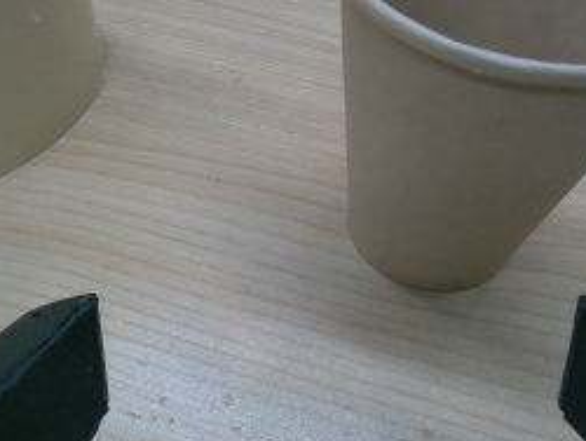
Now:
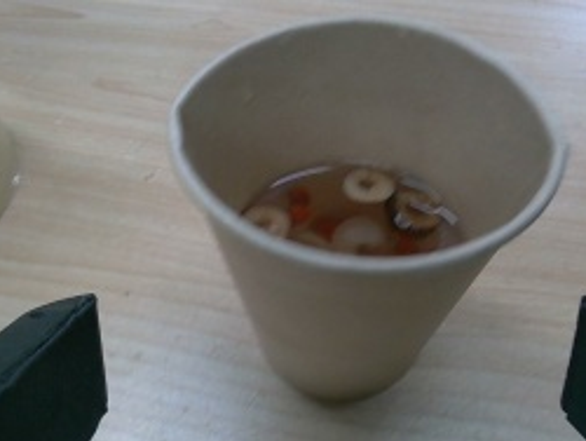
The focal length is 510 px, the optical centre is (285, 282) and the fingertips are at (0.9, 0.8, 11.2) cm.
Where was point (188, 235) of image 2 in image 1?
[280, 136]
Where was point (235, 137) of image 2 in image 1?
out of view
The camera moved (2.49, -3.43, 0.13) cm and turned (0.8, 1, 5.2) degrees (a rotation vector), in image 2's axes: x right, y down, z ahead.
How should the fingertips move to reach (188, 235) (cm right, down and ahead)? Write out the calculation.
In image 1: (280, 136)
Lens distortion: small
Without the rotation = (280, 136) rotated by (-0.8, -1, -5.2) degrees = (258, 145)
Disparity in y = 145 - 235 = -90 px
Pixels from centre = 145 - 282 = -137 px
Depth = (focal length * move down - pixels from centre * move ahead) / disparity = (510 * (-3.43) - (-137) * 0.13) / (-90) = (-1749.3 - (-17.81)) / (-90) = -1731.49 / (-90) = 19.2 cm
Right of the camera = (x - centre x) * depth / focal length = (188 - 285) * 19.2 / 510 = -3.7 cm
Down from the camera = (y - centre y) * depth / focal length = (235 - 282) * 19.2 / 510 = -1.8 cm
From the fingertips = (right, down, depth) - fingertips = (-3.7, -1.8, 19.2) - (0.9, 0.8, 11.2) = (-4.6, -2.6, 8.0) cm
Would closing now pinch that exact spot? no
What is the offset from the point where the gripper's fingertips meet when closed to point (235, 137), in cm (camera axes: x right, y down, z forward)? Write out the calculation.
In image 1: out of view, so can't triangulate
Estimated depth ~ 12.4 cm
Right of the camera = (x - centre x) * depth / focal length = (235 - 285) * 12.4 / 510 = -1.2 cm
Down from the camera = (y - centre y) * depth / focal length = (137 - 282) * 12.4 / 510 = -3.5 cm
From the fingertips = (right, down, depth) - fingertips = (-1.2, -3.5, 12.4) - (0.9, 0.8, 11.2) = (-2.1, -4.3, 1.2) cm
Would closing now pinch that exact spot? no
